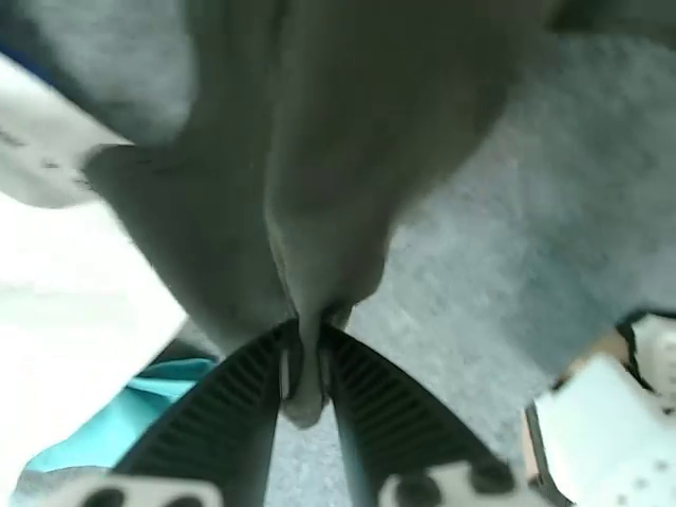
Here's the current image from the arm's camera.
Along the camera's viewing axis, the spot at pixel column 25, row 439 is 204mm out.
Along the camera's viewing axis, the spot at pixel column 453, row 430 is 89mm out.
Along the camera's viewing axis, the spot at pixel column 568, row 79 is 183mm out.
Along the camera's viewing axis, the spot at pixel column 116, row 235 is 169mm out.
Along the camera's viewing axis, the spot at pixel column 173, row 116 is 195mm out.
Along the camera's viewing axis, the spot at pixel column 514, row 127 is 190mm out.
